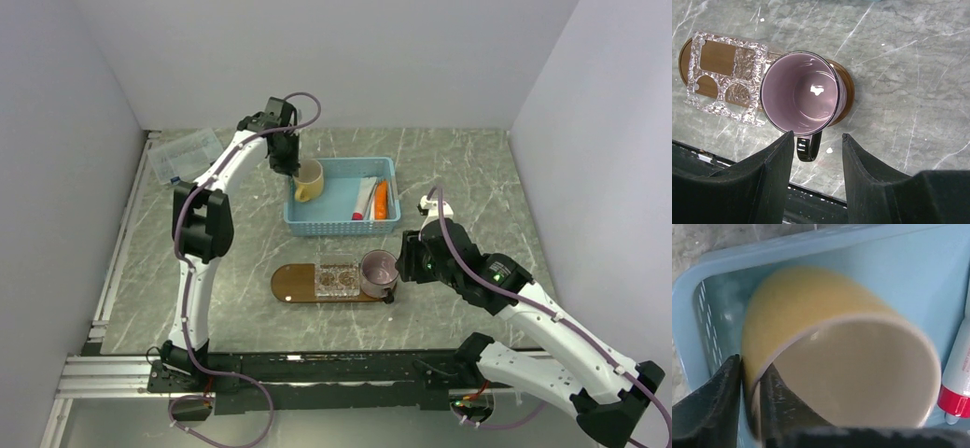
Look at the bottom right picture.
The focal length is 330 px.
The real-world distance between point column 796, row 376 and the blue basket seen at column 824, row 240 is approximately nine centimetres.
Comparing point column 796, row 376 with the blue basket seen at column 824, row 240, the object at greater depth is point column 796, row 376.
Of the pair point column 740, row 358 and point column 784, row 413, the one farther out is point column 740, row 358.
